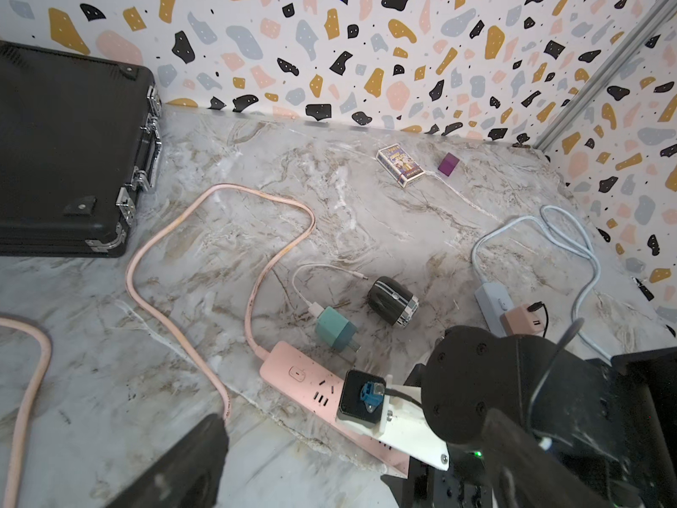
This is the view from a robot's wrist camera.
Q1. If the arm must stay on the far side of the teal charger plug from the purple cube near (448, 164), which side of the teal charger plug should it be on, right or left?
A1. left

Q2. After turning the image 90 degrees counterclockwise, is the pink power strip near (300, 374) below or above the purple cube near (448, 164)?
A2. below

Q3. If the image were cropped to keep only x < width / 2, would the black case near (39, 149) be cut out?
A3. no

